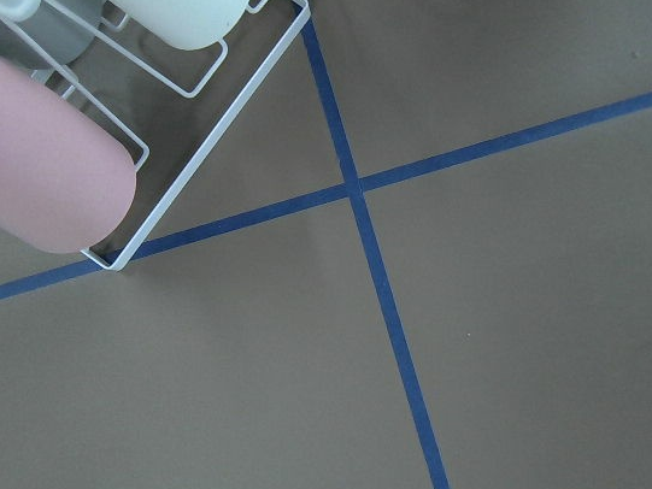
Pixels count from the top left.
How far is the surface at (203, 158) away from the surface at (40, 87)? I need it in centimeters. Just the number. Answer: 12.6
Do you think the surface at (467, 83) or the surface at (40, 87) is closer to the camera? Answer: surface at (40, 87)
For this image, determine the depth of the surface at (256, 434). I need it in centimeters. Just the number. Answer: 36.6
Less than 20 cm from the camera: is that where the surface at (203, 158) is? Answer yes or no. Answer: no
how far away is the surface at (256, 434) from the surface at (467, 83)
I need it in centimeters. Just the number. Answer: 27.3
